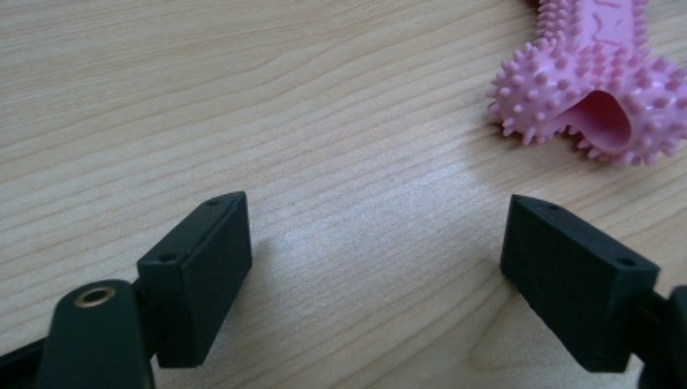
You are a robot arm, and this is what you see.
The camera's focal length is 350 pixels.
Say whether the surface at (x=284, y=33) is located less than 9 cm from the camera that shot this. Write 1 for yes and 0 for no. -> 0
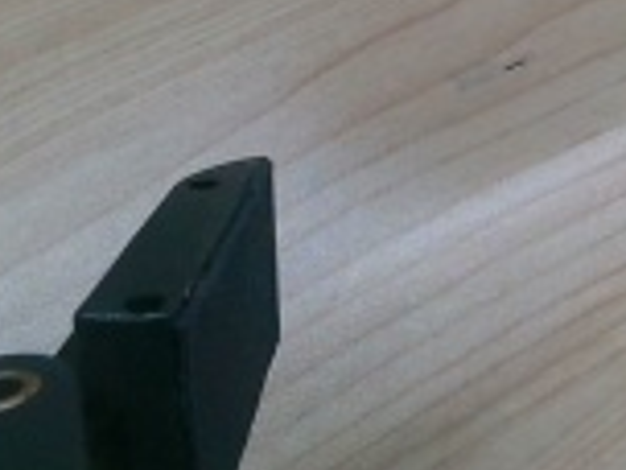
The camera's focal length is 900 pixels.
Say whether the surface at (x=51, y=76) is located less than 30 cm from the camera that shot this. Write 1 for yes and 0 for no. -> 1
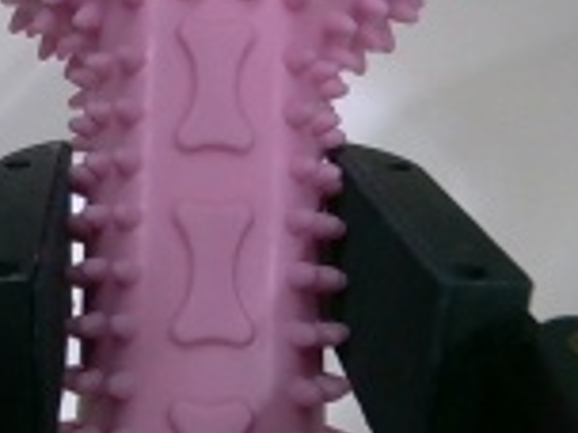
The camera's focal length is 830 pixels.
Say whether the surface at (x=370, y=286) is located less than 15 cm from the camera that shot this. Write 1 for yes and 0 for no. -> 1
